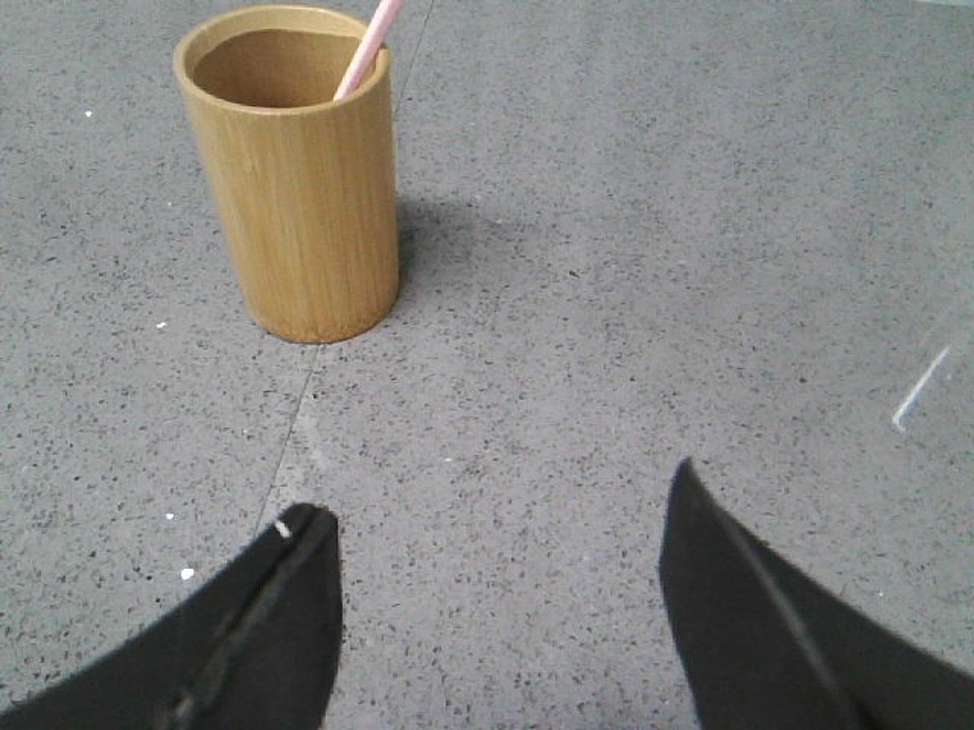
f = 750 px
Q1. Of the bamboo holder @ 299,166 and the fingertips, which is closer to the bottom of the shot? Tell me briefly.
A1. The fingertips are nearer the bottom of the shot than the bamboo holder @ 299,166.

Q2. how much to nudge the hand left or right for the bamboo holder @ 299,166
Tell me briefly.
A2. To be in line with the bamboo holder @ 299,166, the fingertips should slide 2.9 in left.

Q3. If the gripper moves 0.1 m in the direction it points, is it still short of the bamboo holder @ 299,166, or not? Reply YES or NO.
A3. YES

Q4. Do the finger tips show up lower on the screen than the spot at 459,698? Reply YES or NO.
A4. NO.

